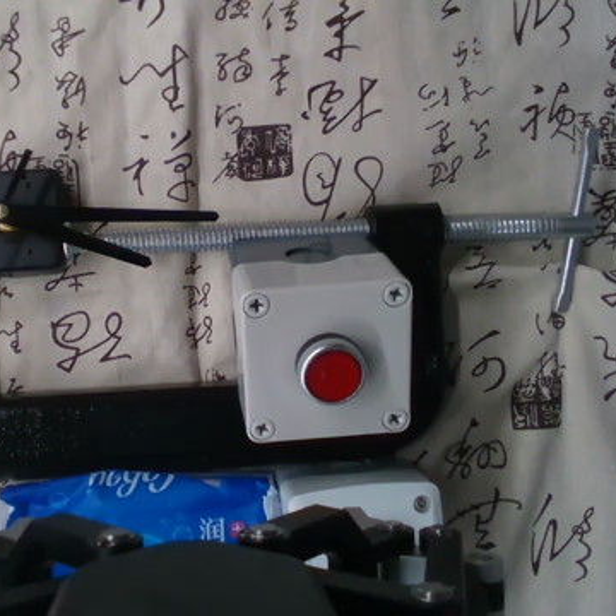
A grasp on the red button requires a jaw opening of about 2.3 centimetres.
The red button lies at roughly 32.4 centimetres from the camera.
